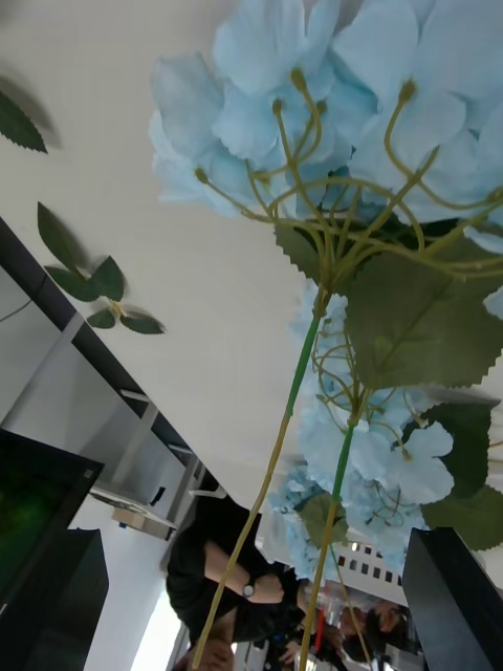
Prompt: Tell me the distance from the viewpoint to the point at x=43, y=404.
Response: 239.6cm.

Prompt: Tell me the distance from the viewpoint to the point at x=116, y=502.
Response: 279.4cm.

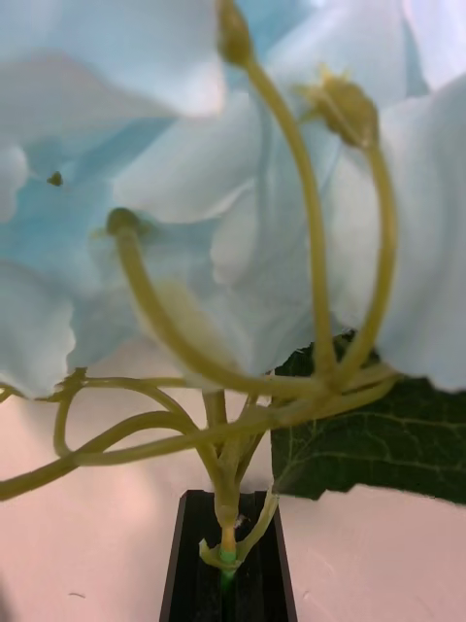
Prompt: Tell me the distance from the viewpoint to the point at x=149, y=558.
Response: 11.3cm.

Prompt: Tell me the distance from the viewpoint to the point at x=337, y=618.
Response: 10.9cm.

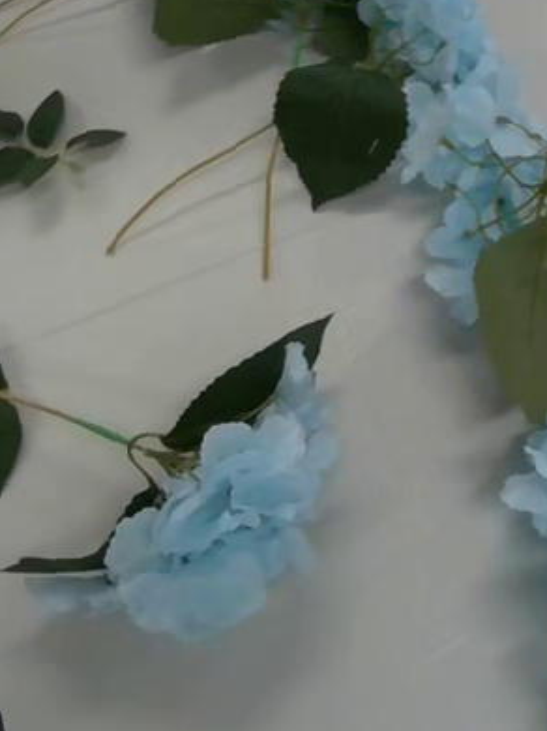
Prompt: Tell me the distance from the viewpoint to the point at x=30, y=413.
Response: 48.0cm.

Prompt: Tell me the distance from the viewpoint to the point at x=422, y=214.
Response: 49.1cm.

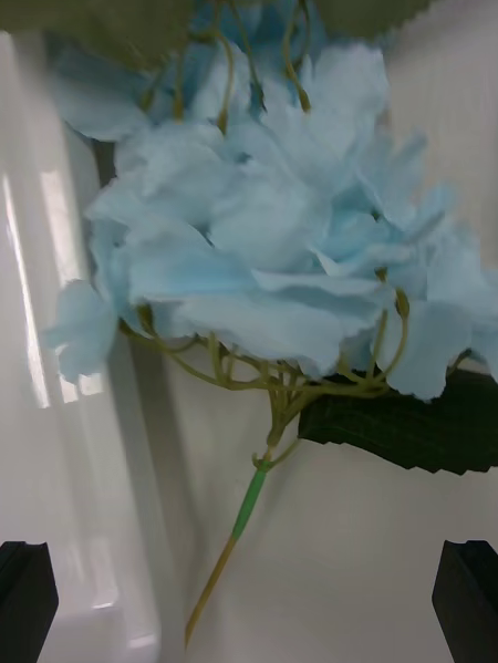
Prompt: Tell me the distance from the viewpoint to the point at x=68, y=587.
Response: 17.6cm.

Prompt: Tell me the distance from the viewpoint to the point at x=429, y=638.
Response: 19.5cm.

